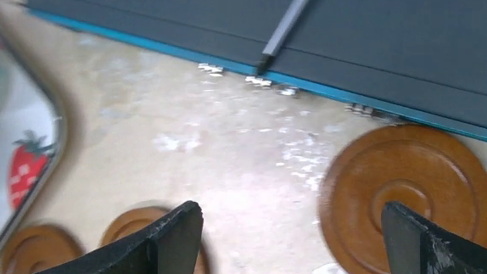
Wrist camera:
Prompt: Approach-axis distance from fingertips to the strawberry-print tray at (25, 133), please. Give it in millimeters. Digits only.
Response: 169

Prompt: Which way must you shift to be aligned with the strawberry-print tray: left or right?
Response: left

Prompt: Along the tool's pointing axis, how far past the tip is the coaster at (406, 164) in millimeters? Digits only.
Response: 66

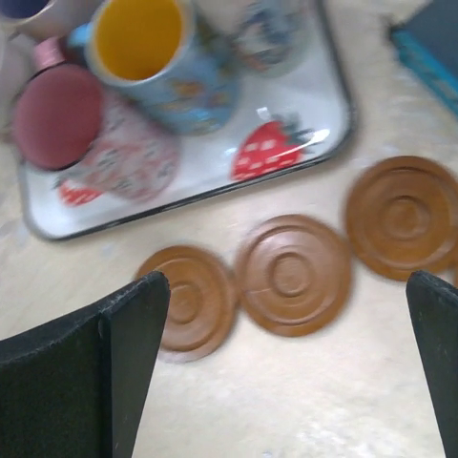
Prompt: Approach-axis distance from fingertips to the brown ringed coaster at (201, 317), please. Give it in millimeters. Digits only.
Response: 101

Prompt: Which way must you shift to be aligned with the brown ringed coaster at (201, 317): left or right?
Response: left

Prompt: Along the tool's pointing axis, how far past the tip is the strawberry-print tray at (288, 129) in millimeters? Digits only.
Response: 245

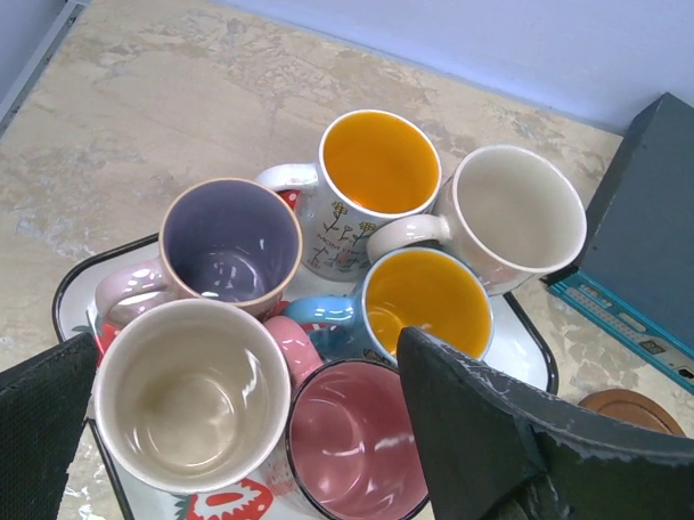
Prompt: Approach-axis distance from fingertips to the tray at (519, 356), please. Give it in millimeters. Digits only.
Response: 135

Prompt: Which way must you shift to be aligned with the tray: left or right?
Response: right

